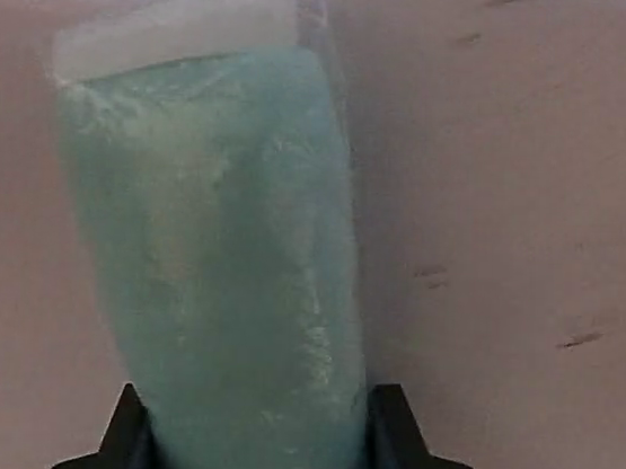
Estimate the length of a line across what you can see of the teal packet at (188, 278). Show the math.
True size: about 3.5 cm
Opposite edges: (97, 288), (357, 261)
Size in the image = sqrt((357 - 97)^2 + (288 - 261)^2) = 261 px
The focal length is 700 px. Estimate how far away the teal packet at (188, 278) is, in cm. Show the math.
Distance = focal length * true size / size in the image = 700 * 3.5 / 261 = 9.4 cm
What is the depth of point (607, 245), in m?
0.112
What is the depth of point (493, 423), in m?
0.120
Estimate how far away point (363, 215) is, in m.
0.115
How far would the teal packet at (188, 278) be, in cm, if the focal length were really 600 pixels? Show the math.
Distance = focal length * true size / size in the image = 600 * 3.5 / 261 = 8.0 cm
